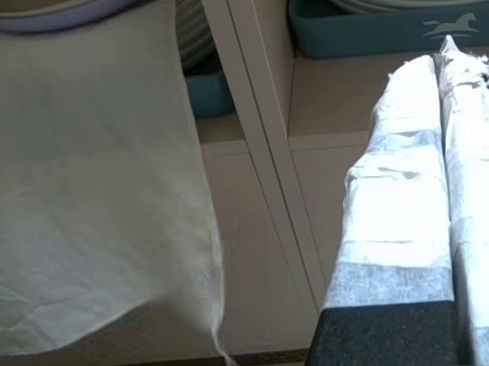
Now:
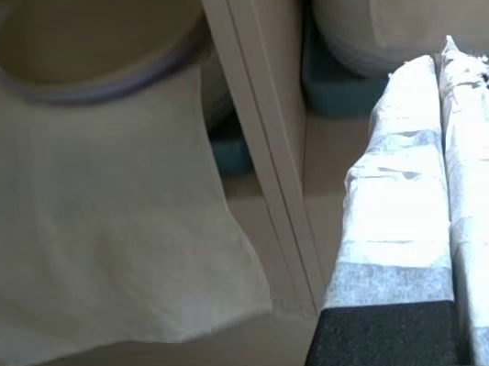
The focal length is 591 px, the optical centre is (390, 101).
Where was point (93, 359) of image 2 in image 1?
hidden
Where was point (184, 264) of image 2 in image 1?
[159, 216]
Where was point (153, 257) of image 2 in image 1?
[124, 207]
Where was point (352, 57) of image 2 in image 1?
out of view
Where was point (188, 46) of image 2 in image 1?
out of view
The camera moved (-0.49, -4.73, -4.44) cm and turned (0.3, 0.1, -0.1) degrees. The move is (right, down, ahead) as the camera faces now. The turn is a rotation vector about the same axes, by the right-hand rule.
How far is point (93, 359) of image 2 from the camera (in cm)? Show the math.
Match in image 1: hidden, so can't triangulate
Depth by eye ~ 65.3 cm
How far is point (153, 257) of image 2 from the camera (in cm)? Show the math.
Match in image 1: (124, 207)
Lens distortion: small
Corrected for the turn = (124, 207) rotated by (-0.3, -0.1, 0.1) degrees = (122, 210)
Disparity in y = 210 - 257 = -47 px
Pixels from centre = 210 - 101 = 109 px
Depth = (focal length * move down - pixels from centre * move ahead) / disparity = (591 * (-4.73) - 109 * (-4.44)) / (-47) = (-2795.43 - (-483.96)) / (-47) = -2311.47 / (-47) = 49.2 cm
